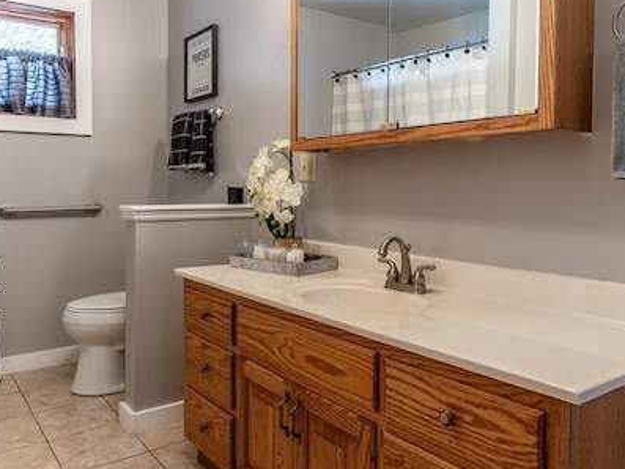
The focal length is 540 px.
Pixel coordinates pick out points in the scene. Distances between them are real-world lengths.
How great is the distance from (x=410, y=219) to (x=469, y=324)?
1.95ft

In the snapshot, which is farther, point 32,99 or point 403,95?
point 32,99

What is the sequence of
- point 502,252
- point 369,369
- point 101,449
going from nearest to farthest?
1. point 369,369
2. point 502,252
3. point 101,449

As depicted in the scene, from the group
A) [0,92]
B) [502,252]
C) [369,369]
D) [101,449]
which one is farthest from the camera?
[0,92]

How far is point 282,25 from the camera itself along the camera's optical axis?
235cm

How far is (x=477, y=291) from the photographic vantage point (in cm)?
162

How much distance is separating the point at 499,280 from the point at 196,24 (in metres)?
2.31

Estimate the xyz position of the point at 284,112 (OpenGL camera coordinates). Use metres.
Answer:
(-0.13, 0.55, -2.37)

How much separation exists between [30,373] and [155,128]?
1612 millimetres

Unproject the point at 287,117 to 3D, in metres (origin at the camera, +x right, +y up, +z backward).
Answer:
(-0.11, 0.52, -2.35)

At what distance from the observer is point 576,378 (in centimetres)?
92

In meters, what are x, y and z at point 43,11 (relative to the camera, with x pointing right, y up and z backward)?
(-1.52, 1.26, -2.91)

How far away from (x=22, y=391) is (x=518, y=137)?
8.56 ft

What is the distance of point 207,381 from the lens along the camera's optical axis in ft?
6.14

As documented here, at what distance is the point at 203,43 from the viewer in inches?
114

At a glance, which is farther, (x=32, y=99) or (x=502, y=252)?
(x=32, y=99)

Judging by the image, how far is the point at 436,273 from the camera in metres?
1.73

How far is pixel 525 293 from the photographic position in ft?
4.92

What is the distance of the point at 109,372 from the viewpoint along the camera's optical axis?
2707 mm

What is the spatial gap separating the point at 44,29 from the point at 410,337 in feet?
9.37

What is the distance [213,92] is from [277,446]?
1930 millimetres

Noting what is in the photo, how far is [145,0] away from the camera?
323 centimetres
